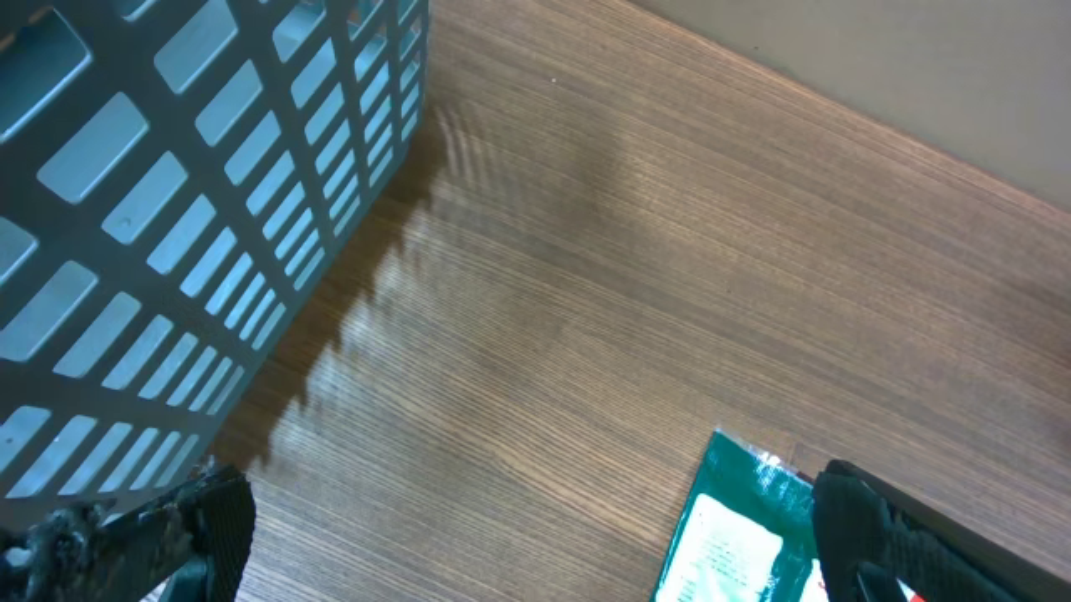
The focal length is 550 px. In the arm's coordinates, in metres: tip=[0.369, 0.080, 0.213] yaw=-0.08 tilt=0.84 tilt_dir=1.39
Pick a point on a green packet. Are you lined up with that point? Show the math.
Green packet: pixel (742, 557)
Where the gripper would land if lowered straight down: (488, 509)
Error right in the image ≈ 0.142 m
Error up in the image ≈ -0.026 m
Image right, in the arm's axes = (cos(yaw), sin(yaw)) = (cos(-0.08), sin(-0.08)) = (0.997, -0.080)
Image up, in the arm's axes = (-sin(yaw), cos(yaw)) = (0.080, 0.997)
Move = error right × image right + error up × image up = 0.142 × (0.997, -0.080) + (-0.026) × (0.080, 0.997) = (0.139, -0.037) m
Target = tip + move = (0.369, 0.080) + (0.139, -0.037) = (0.508, 0.043) m
Distance to move = √(0.139² + (-0.037)²) = 0.144 m
Lined up (within 0.02 m)? 0.144 ≥ 0.02, so no
